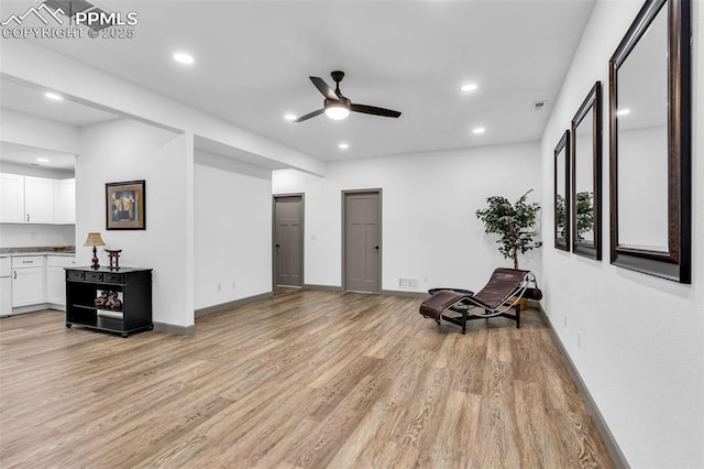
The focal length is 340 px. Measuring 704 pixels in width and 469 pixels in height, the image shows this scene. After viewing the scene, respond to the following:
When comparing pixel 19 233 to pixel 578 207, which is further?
pixel 19 233

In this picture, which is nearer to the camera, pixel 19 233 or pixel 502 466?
pixel 502 466

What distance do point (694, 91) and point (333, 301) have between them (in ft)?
18.5

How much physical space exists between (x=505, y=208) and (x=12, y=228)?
8377 mm

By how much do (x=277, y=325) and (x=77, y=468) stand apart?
283 cm

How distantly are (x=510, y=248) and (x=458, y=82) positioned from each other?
3.07 meters

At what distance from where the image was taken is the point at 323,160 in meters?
7.27

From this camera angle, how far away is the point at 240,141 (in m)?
4.95

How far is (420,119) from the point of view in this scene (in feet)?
15.3

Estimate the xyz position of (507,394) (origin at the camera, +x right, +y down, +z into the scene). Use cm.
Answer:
(121, 125, 264)

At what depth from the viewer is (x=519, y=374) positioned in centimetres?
300

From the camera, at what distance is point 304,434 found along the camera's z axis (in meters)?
2.12

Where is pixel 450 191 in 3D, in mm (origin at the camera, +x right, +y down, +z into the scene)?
(1838, -811, 6312)

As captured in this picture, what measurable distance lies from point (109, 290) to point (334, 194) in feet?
14.3

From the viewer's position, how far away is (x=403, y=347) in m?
3.75

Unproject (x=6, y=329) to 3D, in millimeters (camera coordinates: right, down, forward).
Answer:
(-4585, 1261, 4480)

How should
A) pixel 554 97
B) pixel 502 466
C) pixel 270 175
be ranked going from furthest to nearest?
pixel 270 175 → pixel 554 97 → pixel 502 466

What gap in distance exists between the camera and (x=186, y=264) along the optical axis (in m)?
4.16

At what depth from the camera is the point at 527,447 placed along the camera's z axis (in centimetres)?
199

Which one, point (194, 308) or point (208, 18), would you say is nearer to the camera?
point (208, 18)

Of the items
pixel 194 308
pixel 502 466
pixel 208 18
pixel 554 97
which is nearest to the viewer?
pixel 502 466

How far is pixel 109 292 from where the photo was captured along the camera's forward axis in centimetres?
443

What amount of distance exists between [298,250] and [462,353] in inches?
193
